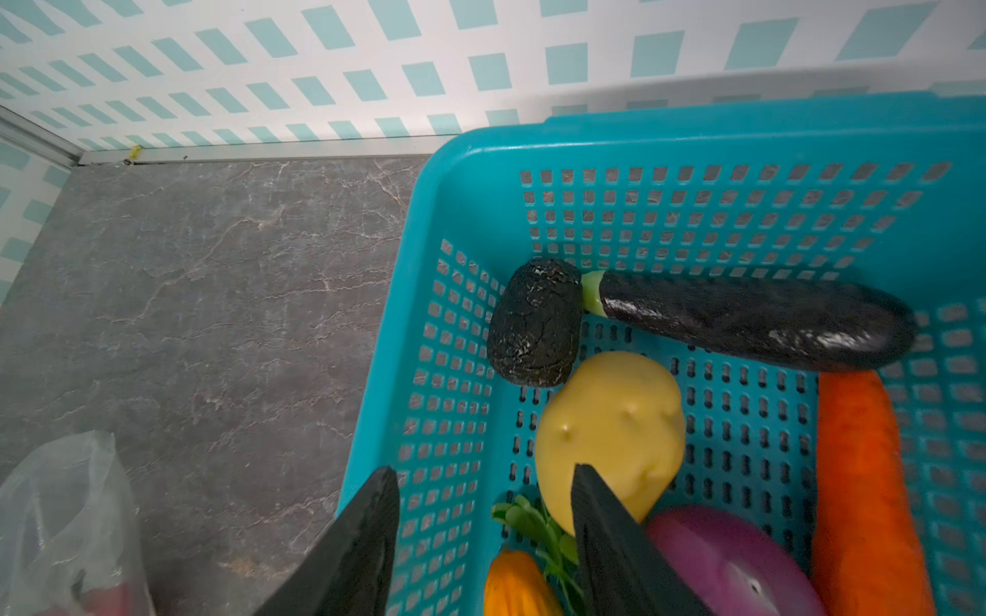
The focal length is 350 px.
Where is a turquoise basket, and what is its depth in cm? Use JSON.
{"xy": [823, 189], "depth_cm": 14.9}
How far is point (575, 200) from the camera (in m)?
0.18
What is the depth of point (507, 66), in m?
0.27
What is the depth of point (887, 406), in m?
0.17
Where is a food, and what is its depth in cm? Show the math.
Position in the image: (614, 418)
Endpoints: (534, 452), (684, 425)
Size in pixels = √((684 − 534)² + (452 − 425)²) = 152 px
True size ≈ 7.4 cm
Depth = focal length × true size ÷ size in pixels = 350 × 7.4 ÷ 152 = 17.0 cm
